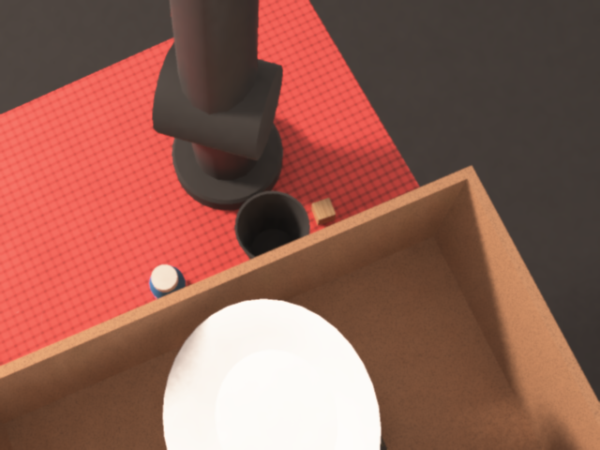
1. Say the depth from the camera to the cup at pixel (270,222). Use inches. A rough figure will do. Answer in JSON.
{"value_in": 44}
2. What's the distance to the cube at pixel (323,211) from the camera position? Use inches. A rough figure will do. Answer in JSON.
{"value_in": 44}
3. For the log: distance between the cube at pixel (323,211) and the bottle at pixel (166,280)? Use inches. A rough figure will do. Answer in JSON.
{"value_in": 9}
